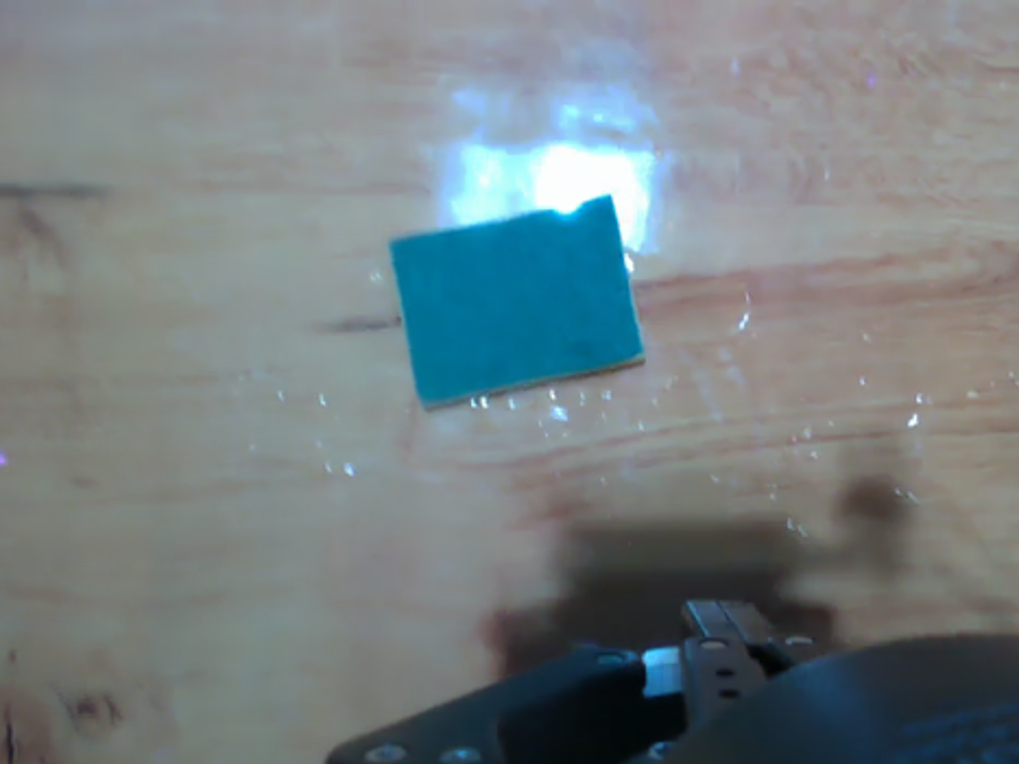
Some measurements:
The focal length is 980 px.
Query: The sponge less wide than 2 in?
Result: No
